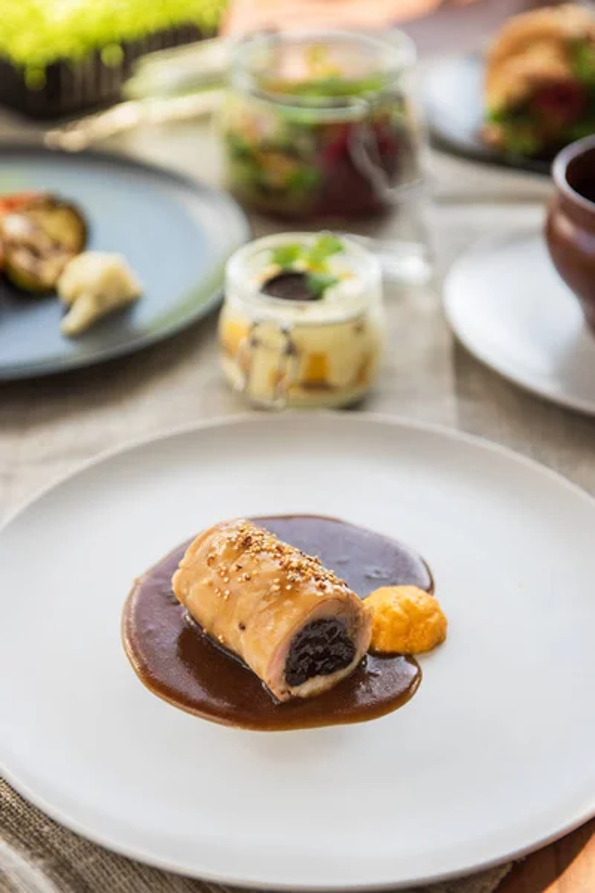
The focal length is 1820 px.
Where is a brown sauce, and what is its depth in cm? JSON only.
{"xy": [241, 688], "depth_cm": 69.6}
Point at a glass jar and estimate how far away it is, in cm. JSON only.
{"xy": [322, 124], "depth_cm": 99.8}
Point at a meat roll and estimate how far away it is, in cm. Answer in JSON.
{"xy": [272, 609], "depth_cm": 69.5}
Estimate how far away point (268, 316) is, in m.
0.853
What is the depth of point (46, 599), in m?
0.734
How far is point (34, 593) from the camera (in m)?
0.736
